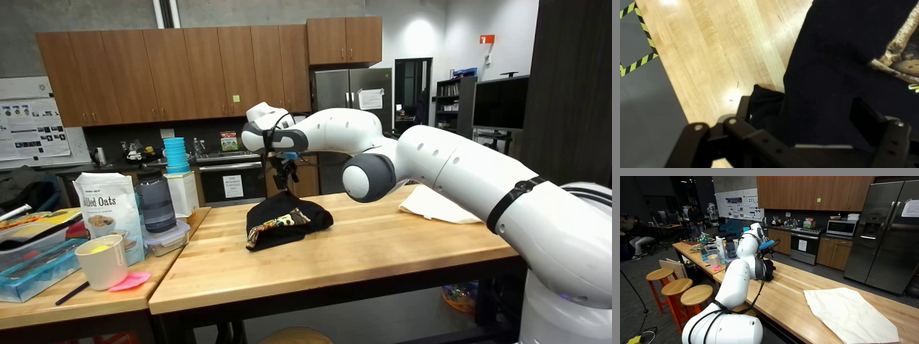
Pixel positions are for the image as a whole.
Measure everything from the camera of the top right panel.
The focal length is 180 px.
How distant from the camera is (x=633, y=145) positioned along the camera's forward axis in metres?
1.563

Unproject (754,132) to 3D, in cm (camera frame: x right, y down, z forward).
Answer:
(-0.8, 2.5, 9.7)

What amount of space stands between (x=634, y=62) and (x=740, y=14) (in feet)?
5.136

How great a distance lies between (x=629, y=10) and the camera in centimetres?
140.8

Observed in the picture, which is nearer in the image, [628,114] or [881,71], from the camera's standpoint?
[881,71]

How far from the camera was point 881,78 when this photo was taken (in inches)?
8.48

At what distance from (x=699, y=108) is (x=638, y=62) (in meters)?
1.462

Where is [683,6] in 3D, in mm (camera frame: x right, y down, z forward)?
(-144, -129, 308)

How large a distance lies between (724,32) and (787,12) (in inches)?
4.13

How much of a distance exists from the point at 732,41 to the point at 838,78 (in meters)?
0.173

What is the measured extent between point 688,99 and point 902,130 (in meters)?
0.313

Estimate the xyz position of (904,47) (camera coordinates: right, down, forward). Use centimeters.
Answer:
(14.6, -4.0, 20.2)

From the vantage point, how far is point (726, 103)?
315mm

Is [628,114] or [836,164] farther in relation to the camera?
[628,114]

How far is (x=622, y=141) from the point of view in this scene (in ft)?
5.198

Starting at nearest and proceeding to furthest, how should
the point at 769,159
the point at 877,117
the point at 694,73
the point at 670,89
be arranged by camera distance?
the point at 769,159, the point at 877,117, the point at 694,73, the point at 670,89

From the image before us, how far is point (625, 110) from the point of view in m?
1.540

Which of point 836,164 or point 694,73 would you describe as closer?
point 836,164

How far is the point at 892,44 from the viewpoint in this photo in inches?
7.98

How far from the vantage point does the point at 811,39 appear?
0.233m

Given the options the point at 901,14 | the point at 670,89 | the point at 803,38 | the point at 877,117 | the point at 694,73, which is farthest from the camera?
the point at 670,89

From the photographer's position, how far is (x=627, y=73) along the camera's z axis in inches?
58.63

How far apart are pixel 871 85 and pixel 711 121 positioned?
9.98 inches
